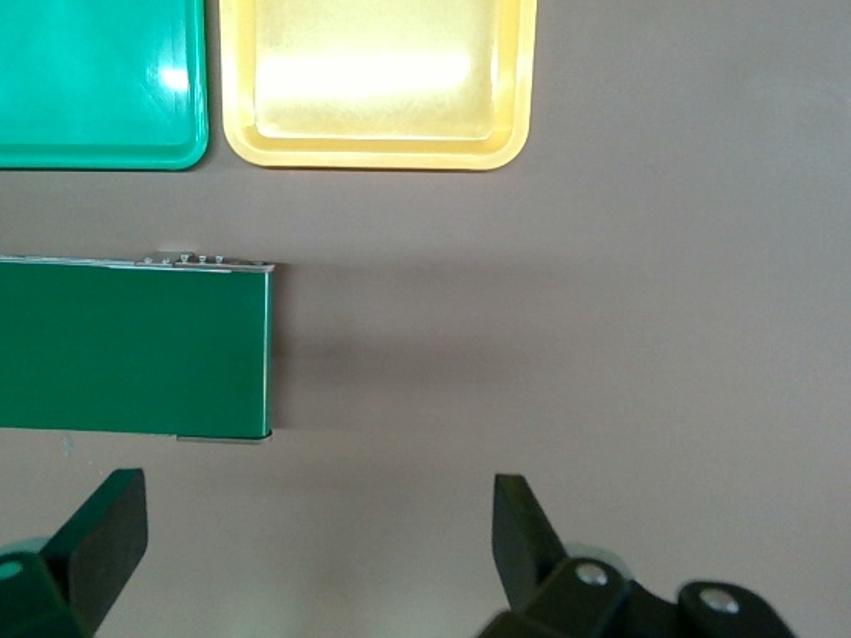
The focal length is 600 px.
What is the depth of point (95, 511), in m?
0.127
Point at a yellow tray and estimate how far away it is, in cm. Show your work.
Position in the image: (379, 17)
Opposite edges: (223, 36), (532, 36)
Size in the image = 532 - 223 = 309 px
True size ≈ 26.3 cm
Depth = focal length × true size / size in the image = 600 × 26.3 / 309 = 51.1 cm
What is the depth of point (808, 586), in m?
0.623
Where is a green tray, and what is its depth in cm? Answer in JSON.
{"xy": [55, 16], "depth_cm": 51.8}
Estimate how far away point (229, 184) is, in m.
0.545
